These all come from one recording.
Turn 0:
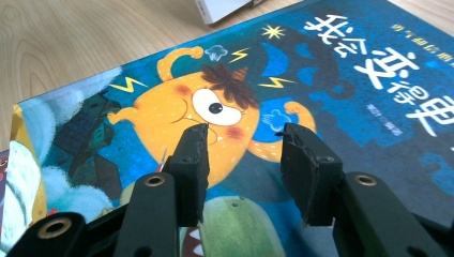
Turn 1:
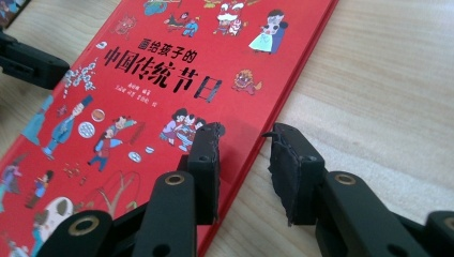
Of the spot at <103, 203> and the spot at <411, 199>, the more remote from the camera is the spot at <103, 203>.
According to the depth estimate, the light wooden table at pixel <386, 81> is 113 millimetres from the camera.
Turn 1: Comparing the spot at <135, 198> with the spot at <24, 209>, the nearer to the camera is the spot at <135, 198>.
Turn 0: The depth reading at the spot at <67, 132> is 142 millimetres.
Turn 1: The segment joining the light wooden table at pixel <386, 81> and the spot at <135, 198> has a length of 136 millimetres.
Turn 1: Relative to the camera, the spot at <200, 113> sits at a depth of 137 millimetres.
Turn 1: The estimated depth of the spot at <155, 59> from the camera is 167 millimetres.
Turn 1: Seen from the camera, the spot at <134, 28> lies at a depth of 191 millimetres.
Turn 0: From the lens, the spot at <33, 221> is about 114 millimetres away.
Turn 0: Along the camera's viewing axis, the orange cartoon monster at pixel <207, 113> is 140 millimetres out.
